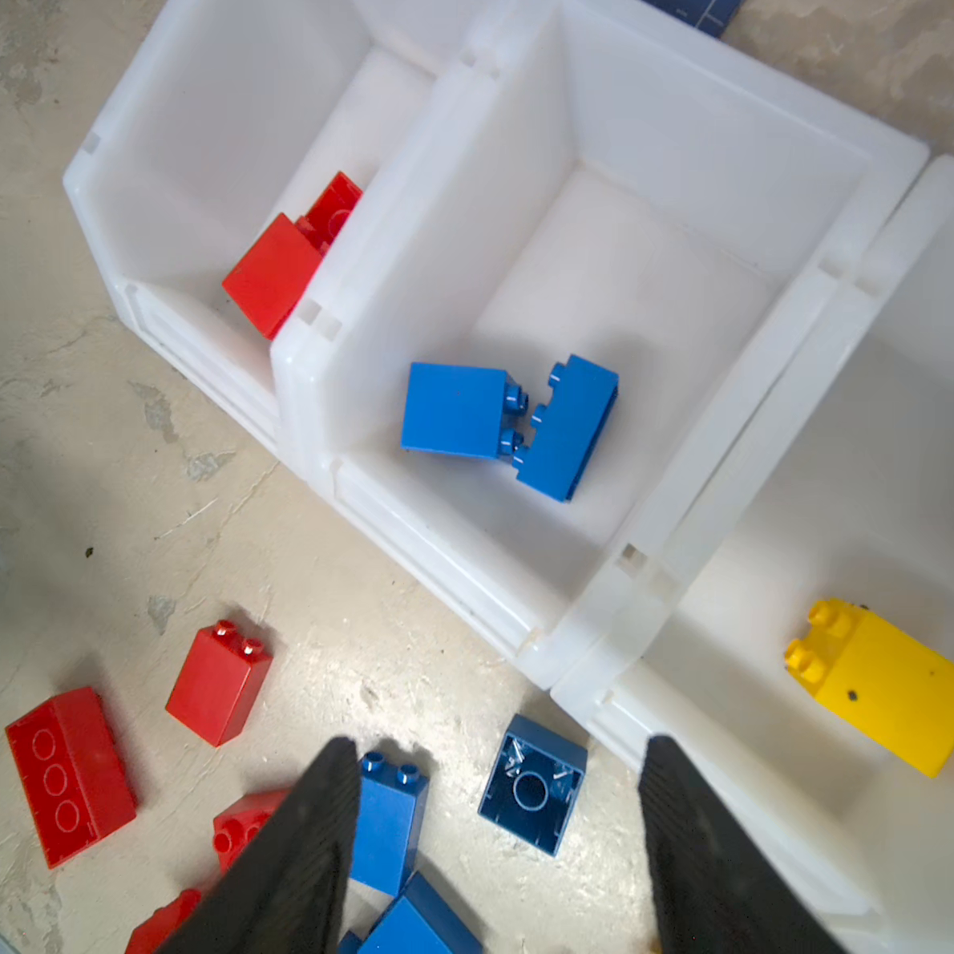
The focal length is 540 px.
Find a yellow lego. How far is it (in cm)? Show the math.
Location: (888, 692)
Edges: (853, 726), (909, 636)
Size in pixels = √((909 − 853)² + (726 − 636)²) = 106 px
Physical size ≈ 3.1 cm
Distance from the camera = focal length × physical size ÷ size in pixels = 540 × 3.1 ÷ 106 = 15.8 cm
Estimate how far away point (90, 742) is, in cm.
25.6
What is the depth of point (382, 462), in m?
0.217
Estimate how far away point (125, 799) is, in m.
0.257
